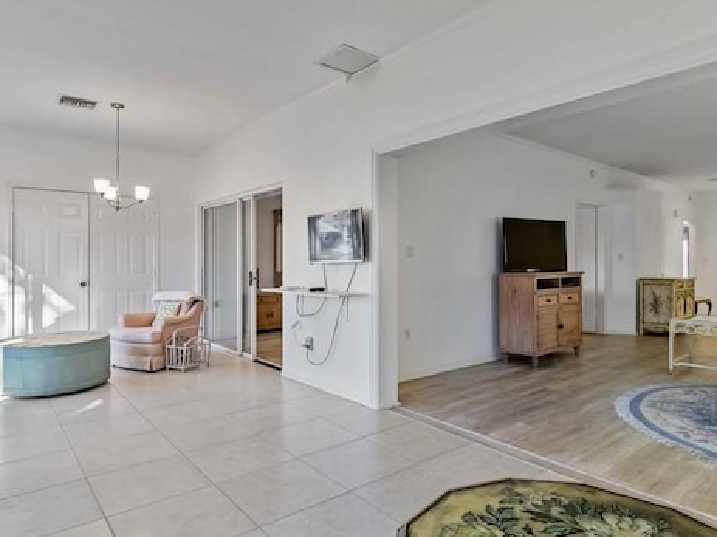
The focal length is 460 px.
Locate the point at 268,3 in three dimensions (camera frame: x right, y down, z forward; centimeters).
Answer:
(-59, -173, 305)

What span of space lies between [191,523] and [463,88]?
308 cm

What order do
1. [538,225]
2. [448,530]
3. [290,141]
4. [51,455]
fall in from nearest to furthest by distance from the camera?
1. [448,530]
2. [51,455]
3. [290,141]
4. [538,225]

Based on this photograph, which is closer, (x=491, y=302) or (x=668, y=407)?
(x=668, y=407)

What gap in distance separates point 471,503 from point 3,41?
4552 mm

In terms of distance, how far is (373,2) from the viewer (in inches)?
120

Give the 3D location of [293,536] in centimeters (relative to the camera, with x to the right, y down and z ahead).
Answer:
(-29, 120, 202)

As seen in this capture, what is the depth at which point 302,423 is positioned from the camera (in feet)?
11.5

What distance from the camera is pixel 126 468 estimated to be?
2678 mm

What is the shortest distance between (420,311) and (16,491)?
12.1 feet

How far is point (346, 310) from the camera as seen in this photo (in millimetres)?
4258

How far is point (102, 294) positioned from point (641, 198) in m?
8.66

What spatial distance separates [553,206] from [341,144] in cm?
378

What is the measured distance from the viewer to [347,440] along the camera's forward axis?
316cm

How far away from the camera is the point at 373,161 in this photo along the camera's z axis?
156 inches

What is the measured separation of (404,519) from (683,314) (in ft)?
25.5

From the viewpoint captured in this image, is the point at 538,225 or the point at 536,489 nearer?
the point at 536,489

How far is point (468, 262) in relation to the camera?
551 centimetres

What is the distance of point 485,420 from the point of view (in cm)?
358

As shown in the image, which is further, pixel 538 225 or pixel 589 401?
pixel 538 225

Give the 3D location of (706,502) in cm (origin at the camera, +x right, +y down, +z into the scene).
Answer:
(178, 120, 235)

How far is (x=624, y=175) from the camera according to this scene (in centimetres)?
812

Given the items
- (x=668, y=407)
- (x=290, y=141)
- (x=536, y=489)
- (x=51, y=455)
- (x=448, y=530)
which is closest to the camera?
(x=448, y=530)
